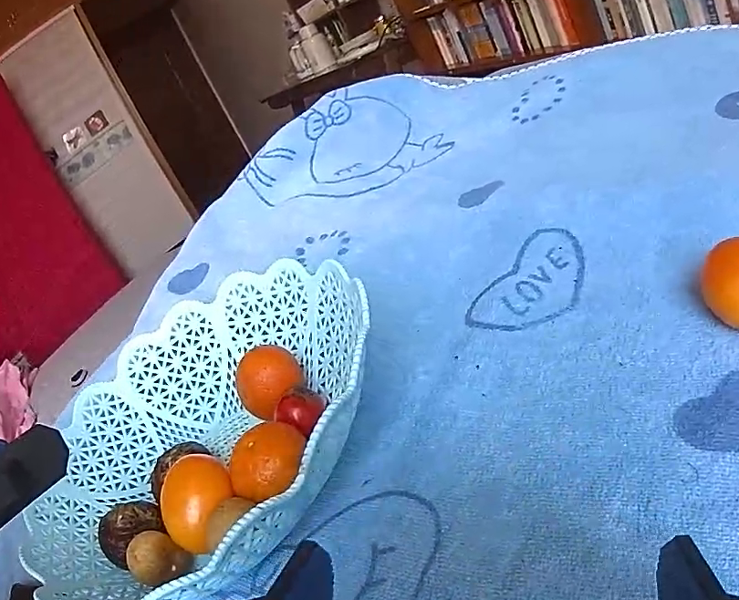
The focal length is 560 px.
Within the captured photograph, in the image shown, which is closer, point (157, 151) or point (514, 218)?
point (514, 218)

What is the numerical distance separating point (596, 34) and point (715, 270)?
153.5 cm

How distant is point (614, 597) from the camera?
0.134 metres

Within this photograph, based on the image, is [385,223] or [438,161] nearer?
[385,223]

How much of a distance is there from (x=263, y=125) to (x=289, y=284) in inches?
195.89

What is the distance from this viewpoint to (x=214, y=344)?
0.341 m

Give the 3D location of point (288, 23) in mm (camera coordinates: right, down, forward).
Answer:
(-516, -1545, 2857)

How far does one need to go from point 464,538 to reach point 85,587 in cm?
18.0

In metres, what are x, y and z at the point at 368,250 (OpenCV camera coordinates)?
(-0.002, -0.035, 0.394)

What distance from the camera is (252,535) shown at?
6.59 inches

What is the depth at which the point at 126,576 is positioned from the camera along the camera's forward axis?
0.760 ft

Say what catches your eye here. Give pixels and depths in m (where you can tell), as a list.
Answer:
- blue cartoon-print cloth (685, 522)
- pale green lattice basket (172, 380): 0.338 m

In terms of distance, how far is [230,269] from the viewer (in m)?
0.419

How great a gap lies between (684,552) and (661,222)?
0.224m

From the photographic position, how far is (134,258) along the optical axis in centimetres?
349.4

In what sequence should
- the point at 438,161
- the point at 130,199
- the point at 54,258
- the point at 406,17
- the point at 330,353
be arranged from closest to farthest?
the point at 330,353 < the point at 438,161 < the point at 406,17 < the point at 54,258 < the point at 130,199

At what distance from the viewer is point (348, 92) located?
1.722 ft

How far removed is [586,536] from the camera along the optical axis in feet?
0.510
